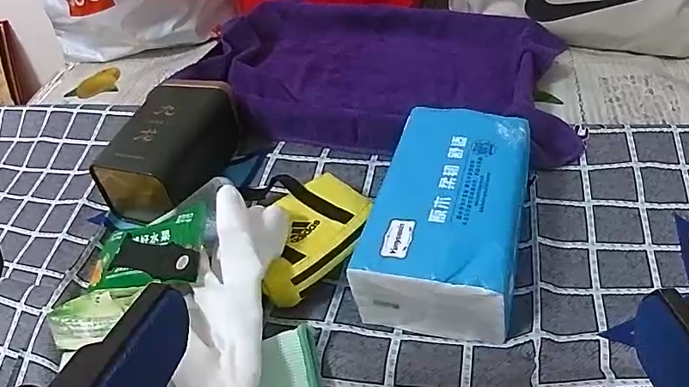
Suppose the picture is reflected across a vertical line. Would the glove then sit to the left or right of the tissue pack? Answer: right
If this shot were displayed unmirrored, unlike a selfie preview, is the glove on the right or left of the tissue pack? Answer: left
